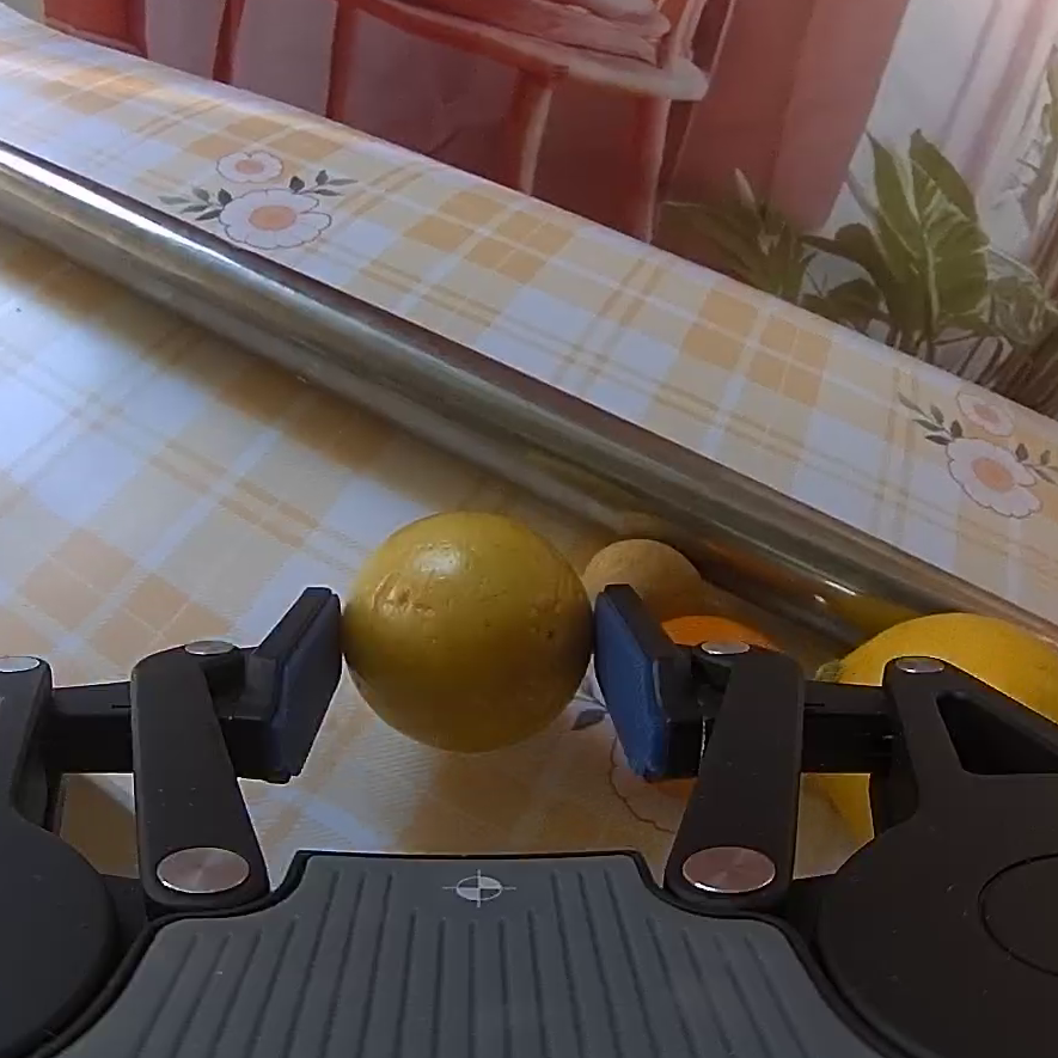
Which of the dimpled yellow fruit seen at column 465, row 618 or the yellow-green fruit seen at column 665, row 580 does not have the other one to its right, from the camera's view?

the yellow-green fruit

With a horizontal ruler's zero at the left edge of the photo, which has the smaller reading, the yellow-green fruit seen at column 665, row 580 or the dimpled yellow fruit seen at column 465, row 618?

the dimpled yellow fruit

